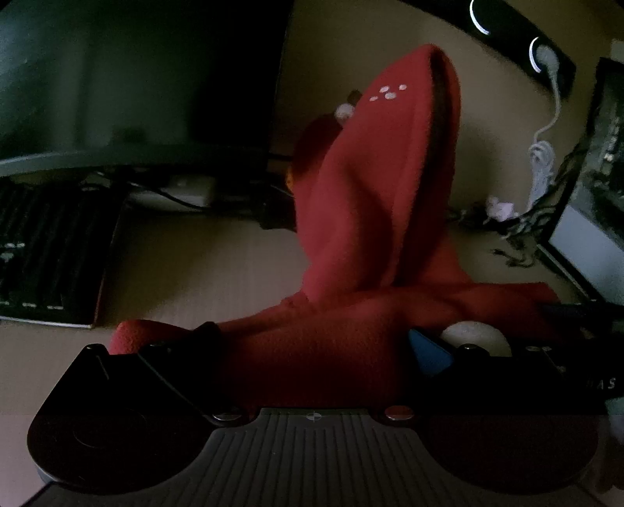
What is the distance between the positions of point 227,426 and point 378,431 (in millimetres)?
34

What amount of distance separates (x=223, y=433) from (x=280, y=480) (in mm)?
18

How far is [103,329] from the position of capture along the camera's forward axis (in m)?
0.152

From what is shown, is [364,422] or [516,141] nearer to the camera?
[364,422]

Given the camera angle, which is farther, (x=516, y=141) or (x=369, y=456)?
(x=516, y=141)

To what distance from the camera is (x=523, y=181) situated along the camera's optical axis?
40.0 cm

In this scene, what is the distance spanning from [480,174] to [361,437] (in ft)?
1.548

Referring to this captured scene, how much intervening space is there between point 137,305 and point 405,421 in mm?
182

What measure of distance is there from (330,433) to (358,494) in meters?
0.017

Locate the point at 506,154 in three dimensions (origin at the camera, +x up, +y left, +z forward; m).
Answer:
(0.182, -0.324, 0.382)

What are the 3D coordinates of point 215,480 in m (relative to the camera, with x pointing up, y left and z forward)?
(-0.039, 0.018, 0.040)

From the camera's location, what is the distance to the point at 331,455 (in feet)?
0.158

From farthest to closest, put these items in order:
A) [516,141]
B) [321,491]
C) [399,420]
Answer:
[516,141] → [399,420] → [321,491]

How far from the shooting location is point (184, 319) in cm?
17.0

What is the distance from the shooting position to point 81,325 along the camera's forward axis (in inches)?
5.77

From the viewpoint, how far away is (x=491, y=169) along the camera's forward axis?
0.398m

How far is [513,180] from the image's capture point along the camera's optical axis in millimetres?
402

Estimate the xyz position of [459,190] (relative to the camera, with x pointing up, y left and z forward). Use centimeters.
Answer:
(11.5, -23.3, 41.3)

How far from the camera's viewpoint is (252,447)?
4.9 centimetres

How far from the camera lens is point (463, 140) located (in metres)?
0.377

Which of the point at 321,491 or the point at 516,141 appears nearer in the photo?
the point at 321,491

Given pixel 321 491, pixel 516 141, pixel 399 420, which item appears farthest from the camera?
pixel 516 141
